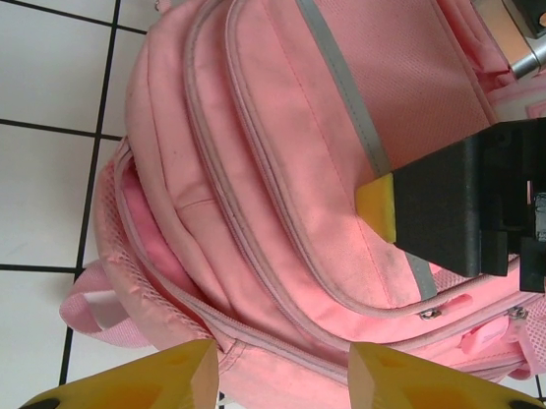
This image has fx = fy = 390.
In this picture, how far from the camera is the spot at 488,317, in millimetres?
Approximately 252 millimetres.

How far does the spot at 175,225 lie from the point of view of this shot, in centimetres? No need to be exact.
Around 22 centimetres.

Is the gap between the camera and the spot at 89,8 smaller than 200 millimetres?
Nope

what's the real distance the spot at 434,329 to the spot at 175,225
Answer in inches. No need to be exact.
It's about 7 inches.

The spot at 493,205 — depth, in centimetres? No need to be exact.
Somewhere near 15 centimetres.

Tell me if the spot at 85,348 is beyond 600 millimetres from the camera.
Nope

